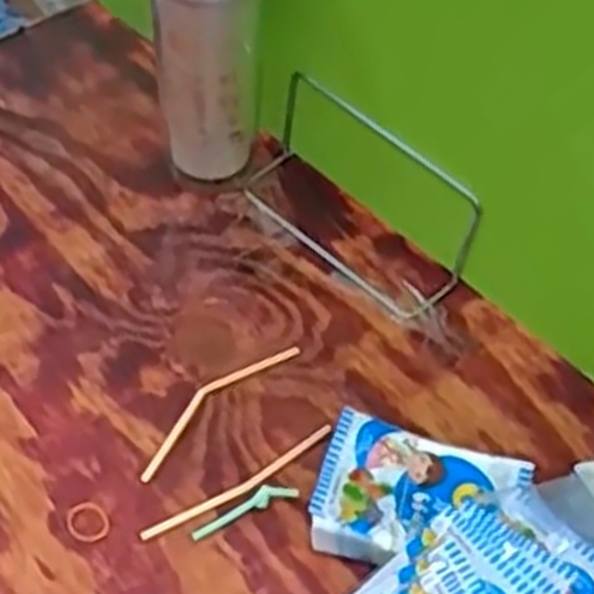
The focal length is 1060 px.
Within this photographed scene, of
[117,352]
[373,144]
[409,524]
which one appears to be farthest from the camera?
[373,144]

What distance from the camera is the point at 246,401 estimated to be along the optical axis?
596 mm

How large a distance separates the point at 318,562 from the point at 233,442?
0.083 metres

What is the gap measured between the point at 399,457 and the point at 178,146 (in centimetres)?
24.8

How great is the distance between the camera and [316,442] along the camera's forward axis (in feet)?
1.915

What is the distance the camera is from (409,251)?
2.243 feet

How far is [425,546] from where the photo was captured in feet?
1.693

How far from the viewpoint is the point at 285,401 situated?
0.601 m

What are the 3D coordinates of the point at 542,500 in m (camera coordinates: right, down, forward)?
(0.119, 0.099, 0.518)

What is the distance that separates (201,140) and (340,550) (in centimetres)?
27.0

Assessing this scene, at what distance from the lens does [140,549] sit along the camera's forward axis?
0.535 meters

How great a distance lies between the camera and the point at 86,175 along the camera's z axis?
27.04 inches

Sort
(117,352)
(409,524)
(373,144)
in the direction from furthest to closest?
(373,144) > (117,352) > (409,524)

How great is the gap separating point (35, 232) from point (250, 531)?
9.38 inches

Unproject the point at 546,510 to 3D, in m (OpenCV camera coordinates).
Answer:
(0.121, 0.104, 0.515)

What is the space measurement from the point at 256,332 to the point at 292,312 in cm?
2.7

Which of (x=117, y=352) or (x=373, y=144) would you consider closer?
(x=117, y=352)

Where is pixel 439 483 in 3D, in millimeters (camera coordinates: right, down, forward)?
(75, 98, 556)

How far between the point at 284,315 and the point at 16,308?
15.9cm

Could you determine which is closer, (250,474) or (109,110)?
(250,474)

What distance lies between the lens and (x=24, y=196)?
0.676 meters

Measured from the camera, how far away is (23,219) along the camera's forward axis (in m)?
0.662

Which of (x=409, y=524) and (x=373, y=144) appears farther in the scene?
(x=373, y=144)
